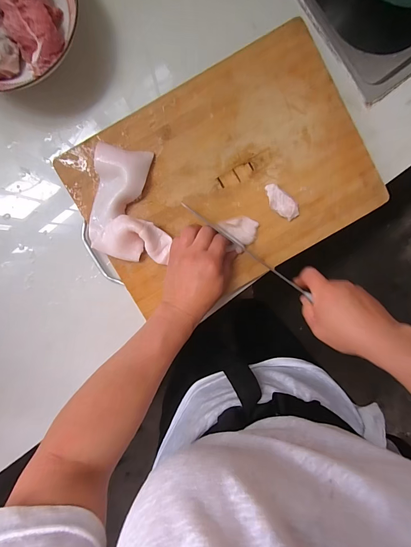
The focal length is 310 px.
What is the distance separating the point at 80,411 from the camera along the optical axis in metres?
0.294

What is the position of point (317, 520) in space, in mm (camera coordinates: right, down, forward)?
(67, 147, 182)

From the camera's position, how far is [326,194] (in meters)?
0.431

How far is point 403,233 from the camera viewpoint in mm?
1169

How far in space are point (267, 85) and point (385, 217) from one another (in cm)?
94.9

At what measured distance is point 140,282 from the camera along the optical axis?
43.6cm

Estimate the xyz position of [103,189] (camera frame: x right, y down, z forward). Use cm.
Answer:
(-13.8, -11.4, 41.1)

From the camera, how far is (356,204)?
1.436ft

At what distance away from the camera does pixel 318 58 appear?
41.0 cm

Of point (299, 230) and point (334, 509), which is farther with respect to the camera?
point (299, 230)

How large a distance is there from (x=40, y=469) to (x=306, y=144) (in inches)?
18.65

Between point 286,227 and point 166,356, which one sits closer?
point 166,356

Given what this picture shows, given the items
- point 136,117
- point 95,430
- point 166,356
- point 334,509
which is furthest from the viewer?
point 136,117

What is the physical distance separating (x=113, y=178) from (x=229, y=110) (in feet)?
0.601

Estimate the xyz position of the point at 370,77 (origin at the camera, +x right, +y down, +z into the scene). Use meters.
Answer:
(0.237, -0.282, 0.437)

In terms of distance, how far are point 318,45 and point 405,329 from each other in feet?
1.293

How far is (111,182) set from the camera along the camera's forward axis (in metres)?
0.407

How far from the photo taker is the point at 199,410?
39.0 centimetres

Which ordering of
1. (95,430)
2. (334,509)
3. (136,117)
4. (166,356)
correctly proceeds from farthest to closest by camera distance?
(136,117), (166,356), (95,430), (334,509)

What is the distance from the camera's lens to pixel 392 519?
17.4 cm

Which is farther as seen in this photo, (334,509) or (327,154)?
(327,154)

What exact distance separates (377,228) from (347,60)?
86.4 centimetres

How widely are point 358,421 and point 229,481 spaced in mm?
250
